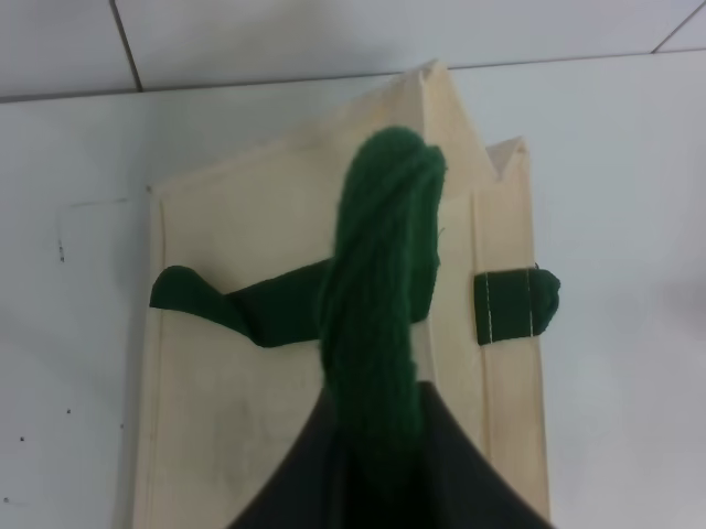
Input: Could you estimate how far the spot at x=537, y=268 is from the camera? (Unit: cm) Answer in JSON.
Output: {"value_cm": 48.2}
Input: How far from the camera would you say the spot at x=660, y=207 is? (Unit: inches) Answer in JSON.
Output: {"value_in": 20.4}
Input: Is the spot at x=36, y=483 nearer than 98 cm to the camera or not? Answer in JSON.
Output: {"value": true}
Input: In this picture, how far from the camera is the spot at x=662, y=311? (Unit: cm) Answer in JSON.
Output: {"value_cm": 49.9}
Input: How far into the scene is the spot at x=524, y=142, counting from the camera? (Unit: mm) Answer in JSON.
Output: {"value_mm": 507}
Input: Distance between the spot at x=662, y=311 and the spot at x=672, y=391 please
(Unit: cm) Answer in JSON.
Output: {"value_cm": 5.8}
